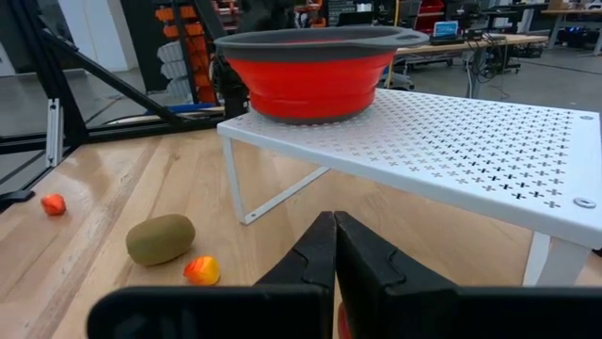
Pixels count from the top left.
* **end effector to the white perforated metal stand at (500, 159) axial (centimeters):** 11
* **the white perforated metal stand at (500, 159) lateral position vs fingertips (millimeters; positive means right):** +132
